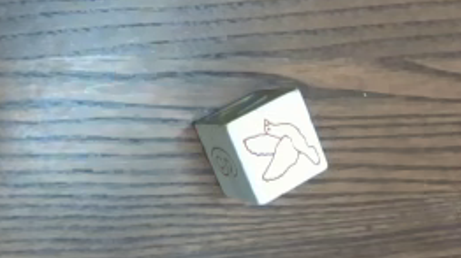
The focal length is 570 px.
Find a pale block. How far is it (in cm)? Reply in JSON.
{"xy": [259, 136], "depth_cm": 18.7}
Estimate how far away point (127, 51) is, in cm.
20.1
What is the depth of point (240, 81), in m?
0.216
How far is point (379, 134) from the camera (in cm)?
23.9
